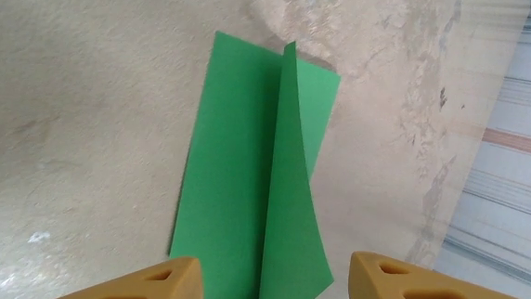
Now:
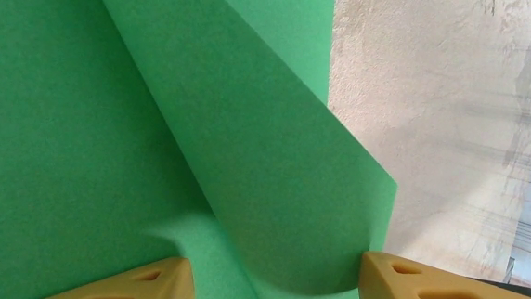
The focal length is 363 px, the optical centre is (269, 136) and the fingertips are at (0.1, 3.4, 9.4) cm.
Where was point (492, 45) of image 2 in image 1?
[409, 165]
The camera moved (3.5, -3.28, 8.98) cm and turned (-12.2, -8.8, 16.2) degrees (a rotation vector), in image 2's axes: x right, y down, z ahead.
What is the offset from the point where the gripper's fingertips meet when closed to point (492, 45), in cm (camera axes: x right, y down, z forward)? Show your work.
Same point in image 1: (409, 165)
Lens distortion: small, but there's too little parallax to triangulate reliably
Estimated depth ≈ 25.4 cm
Right of the camera ≈ 15.8 cm
Down from the camera ≈ -6.4 cm
From the fingertips = (right, down, depth) - fingertips = (15.8, -6.4, 25.4) - (0.1, 3.4, 9.4) = (15.7, -9.8, 16.0) cm
If I closed now, would that point be between the fingertips? no
